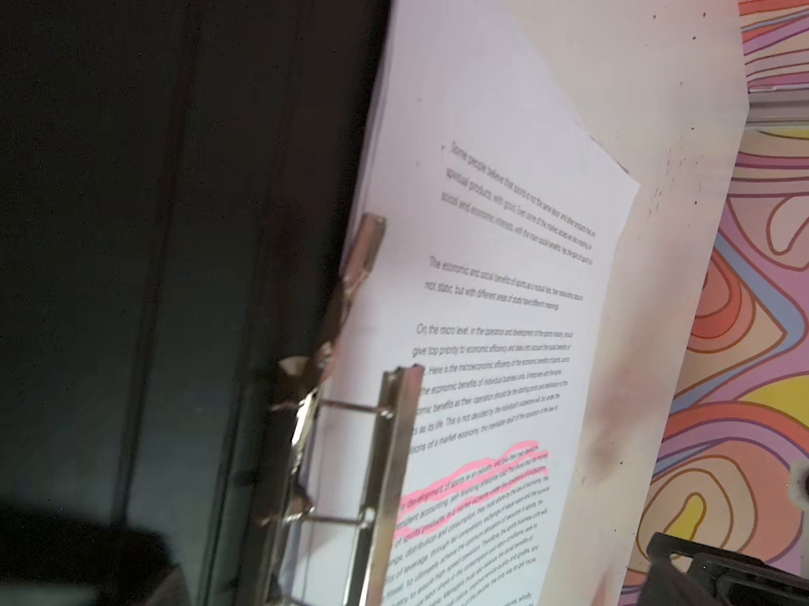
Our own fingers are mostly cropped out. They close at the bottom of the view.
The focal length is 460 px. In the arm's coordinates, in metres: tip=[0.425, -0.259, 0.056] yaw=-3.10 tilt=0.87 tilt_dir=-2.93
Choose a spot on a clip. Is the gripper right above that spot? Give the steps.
Clip: pixel (383, 512)
Where the gripper would land: (304, 527)
Error right in the picture ≈ 0.010 m
Error up in the picture ≈ 0.007 m
Picture right, in the arm's axes = (cos(yaw), sin(yaw)) = (cos(-3.10), sin(-3.10)) = (-0.999, -0.042)
Picture up, in the arm's axes = (-sin(yaw), cos(yaw)) = (0.042, -0.999)
Move = error right × picture right + error up × picture up = 0.010 × (-0.999, -0.042) + 0.007 × (0.042, -0.999) = (-0.010, -0.007) m
New position = tip + move = (0.425, -0.259) + (-0.010, -0.007) = (0.415, -0.266) m
Length of the move = √((-0.010)² + (-0.007)²) = 0.012 m
Lined up (within 0.02 m)? 0.012 < 0.02, so yes
